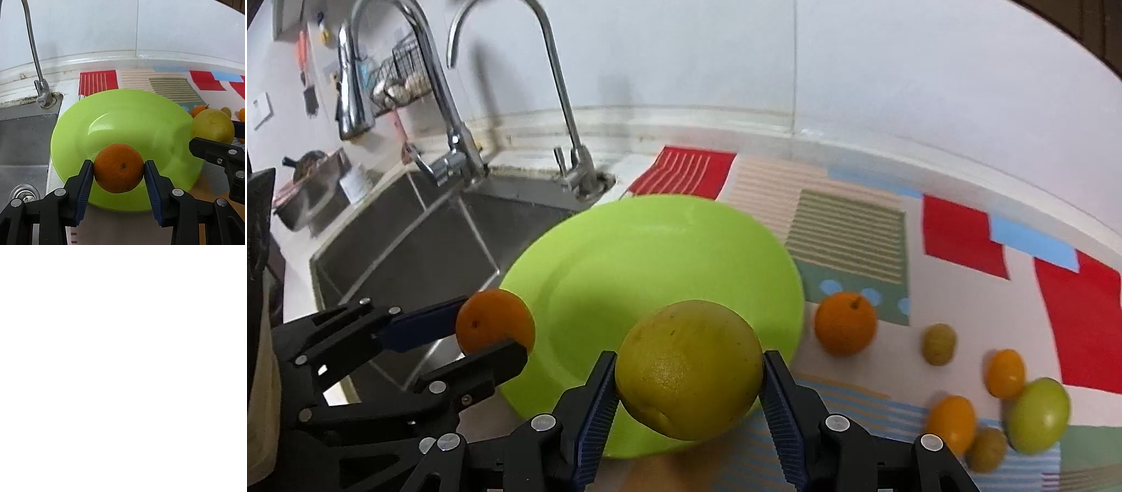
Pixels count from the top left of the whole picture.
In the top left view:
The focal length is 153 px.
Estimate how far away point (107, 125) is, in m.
0.239
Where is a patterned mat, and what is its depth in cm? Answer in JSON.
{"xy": [207, 85], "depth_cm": 35.5}
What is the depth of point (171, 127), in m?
0.235
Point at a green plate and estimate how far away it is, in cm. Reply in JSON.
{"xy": [120, 117], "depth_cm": 25.2}
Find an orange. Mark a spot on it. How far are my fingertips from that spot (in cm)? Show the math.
Where the fingertips would meet: pixel (118, 164), depth ≈ 13.1 cm
Orange: pixel (118, 168), depth ≈ 10.6 cm
Forward = object depth - fingertip depth = 10.6 - 13.1 = -2.5 cm
Right of the fingertips ≈ 0.0 cm
Down from the fingertips ≈ -0.4 cm
Distance = sqrt(forward^2 + right^2 + down^2) = sqrt((-2.5)^2 + 0.0^2 + (-0.4)^2) = 2.5 cm
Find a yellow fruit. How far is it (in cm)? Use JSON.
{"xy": [213, 128], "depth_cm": 12.0}
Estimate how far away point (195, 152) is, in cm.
12.5
